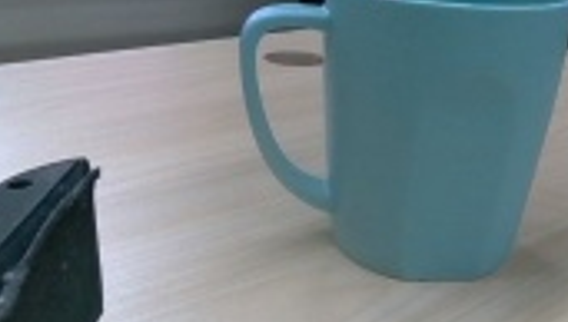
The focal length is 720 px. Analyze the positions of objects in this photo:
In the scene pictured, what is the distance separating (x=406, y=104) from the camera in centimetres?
23.1

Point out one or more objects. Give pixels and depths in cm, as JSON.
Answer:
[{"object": "mug", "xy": [433, 124], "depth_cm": 23.2}]

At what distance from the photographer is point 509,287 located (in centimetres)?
25.9

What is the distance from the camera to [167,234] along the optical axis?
0.28 meters

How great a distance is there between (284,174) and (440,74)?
75 mm

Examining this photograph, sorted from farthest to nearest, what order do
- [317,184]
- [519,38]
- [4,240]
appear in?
1. [317,184]
2. [519,38]
3. [4,240]

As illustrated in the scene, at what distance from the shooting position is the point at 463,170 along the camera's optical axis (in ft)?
0.79

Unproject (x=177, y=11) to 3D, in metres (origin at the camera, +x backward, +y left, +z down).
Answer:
(-1.719, 0.252, -0.356)

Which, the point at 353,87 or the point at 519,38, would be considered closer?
the point at 519,38

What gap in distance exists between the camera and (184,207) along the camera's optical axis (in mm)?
307

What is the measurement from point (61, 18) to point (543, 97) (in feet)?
4.74

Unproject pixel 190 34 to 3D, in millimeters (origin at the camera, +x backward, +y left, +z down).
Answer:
(-1765, 226, -309)

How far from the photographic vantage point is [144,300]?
24.1 centimetres

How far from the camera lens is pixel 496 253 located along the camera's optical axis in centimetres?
26.2

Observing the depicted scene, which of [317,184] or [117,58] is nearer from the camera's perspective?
[317,184]

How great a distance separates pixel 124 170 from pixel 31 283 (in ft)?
0.89

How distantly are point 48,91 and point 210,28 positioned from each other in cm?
137.9

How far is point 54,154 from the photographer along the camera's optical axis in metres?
0.36
